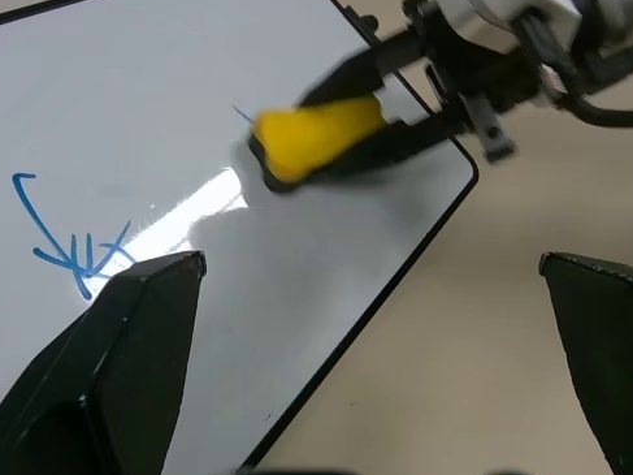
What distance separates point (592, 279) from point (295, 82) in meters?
0.215

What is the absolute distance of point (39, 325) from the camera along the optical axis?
0.168 m

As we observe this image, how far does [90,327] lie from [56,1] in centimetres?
20.4

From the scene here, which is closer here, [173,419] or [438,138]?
[173,419]

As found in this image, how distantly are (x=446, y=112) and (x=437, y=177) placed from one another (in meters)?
0.080

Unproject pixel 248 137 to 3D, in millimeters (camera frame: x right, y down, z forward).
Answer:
(-31, -47, 238)

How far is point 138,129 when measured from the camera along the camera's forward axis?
213 millimetres

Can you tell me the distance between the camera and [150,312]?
7.5cm

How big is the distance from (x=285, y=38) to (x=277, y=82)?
35mm

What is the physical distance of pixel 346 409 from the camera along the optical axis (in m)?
0.209

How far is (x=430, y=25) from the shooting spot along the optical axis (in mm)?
207

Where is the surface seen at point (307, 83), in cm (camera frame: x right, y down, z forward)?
(-0.5, -8.3, 27.6)

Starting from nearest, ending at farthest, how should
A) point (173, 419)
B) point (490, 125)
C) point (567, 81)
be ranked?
point (173, 419)
point (567, 81)
point (490, 125)

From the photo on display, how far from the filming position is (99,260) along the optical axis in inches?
7.27

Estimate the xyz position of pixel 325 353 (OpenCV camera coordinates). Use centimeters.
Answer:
(0.4, 4.8, 21.6)

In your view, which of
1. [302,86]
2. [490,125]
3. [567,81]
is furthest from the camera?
[302,86]

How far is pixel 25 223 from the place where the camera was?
0.579ft

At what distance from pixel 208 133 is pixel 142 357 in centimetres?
17.1

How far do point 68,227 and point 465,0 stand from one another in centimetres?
15.7

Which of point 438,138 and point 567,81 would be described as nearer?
point 567,81

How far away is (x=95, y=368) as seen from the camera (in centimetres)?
6.2

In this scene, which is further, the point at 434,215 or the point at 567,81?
the point at 434,215

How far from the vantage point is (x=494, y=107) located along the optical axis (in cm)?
20.9
